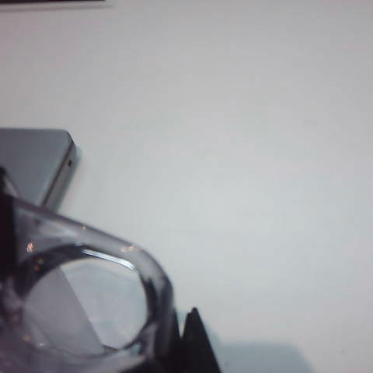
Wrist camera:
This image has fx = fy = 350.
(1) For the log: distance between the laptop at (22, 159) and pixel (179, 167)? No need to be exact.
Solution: roughly 10 centimeters
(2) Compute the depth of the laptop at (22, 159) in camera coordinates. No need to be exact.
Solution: The depth is 23 centimeters.
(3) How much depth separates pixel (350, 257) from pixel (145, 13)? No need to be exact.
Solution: By about 19 centimeters.
